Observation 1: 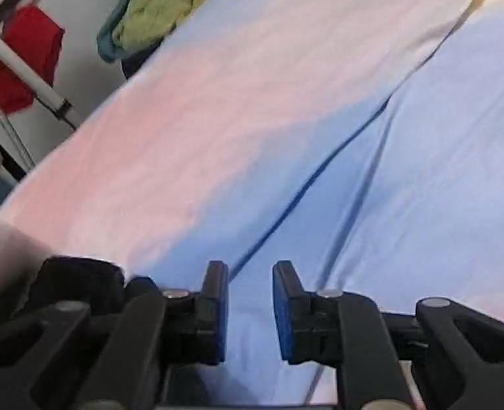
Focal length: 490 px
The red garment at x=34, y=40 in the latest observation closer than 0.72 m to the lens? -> No
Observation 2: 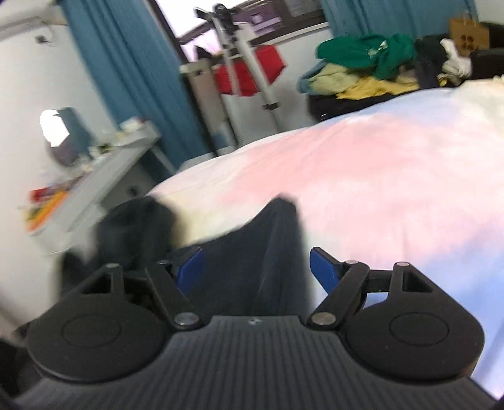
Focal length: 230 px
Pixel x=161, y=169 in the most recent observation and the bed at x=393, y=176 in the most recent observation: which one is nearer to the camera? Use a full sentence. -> Pixel x=161, y=169 in the most recent observation and the bed at x=393, y=176 in the most recent observation differ in depth, and the closer of them is the bed at x=393, y=176 in the most recent observation.
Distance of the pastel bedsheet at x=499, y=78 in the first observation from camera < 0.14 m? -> No
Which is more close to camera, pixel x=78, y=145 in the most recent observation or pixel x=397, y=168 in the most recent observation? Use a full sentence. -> When pixel x=78, y=145 in the most recent observation and pixel x=397, y=168 in the most recent observation are compared by distance to the camera, the closer is pixel x=397, y=168 in the most recent observation.
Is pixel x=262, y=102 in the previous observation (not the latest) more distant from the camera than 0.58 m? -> No
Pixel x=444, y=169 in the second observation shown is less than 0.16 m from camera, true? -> No
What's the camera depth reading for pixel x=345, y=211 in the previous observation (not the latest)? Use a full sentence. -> Pixel x=345, y=211 in the previous observation (not the latest) appears at a camera distance of 0.268 m.
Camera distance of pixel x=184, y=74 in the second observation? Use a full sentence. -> Pixel x=184, y=74 in the second observation sits 0.845 m from the camera.
